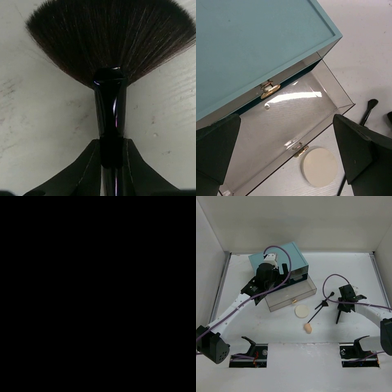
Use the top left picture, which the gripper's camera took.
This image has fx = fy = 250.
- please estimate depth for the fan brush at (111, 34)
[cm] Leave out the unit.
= 12.6
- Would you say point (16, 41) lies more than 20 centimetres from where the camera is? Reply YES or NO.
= NO.
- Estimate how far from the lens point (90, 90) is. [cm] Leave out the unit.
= 14.7
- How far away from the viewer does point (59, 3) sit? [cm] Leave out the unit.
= 13.0
